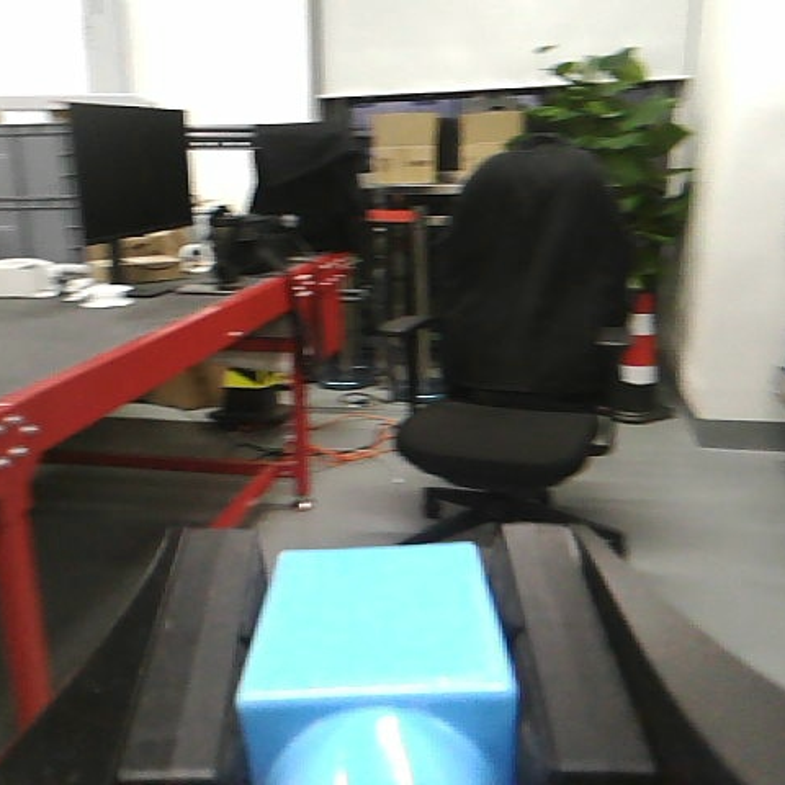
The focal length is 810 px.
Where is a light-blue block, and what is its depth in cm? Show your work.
Location: (380, 679)
Opposite edges: (246, 663), (511, 663)
Span in pixels = 511 - 246 = 265 px
Physical span ≈ 2.7 cm
Distance from the camera = focal length * physical span / span in pixels = 810 * 2.7 / 265 = 8.3 cm
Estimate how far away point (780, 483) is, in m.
2.525
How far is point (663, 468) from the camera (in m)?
2.680
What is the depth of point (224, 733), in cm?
7.7
